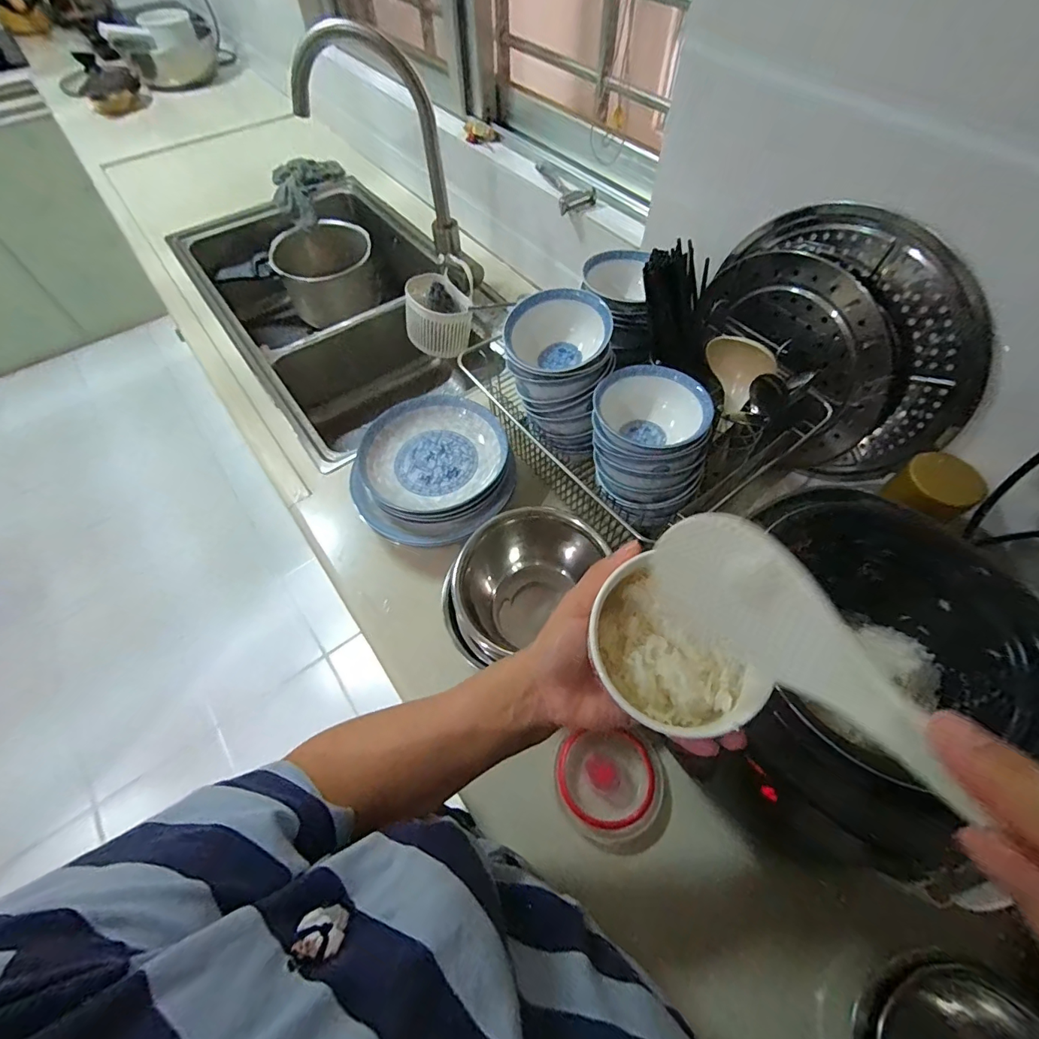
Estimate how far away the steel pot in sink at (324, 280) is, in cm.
111.4
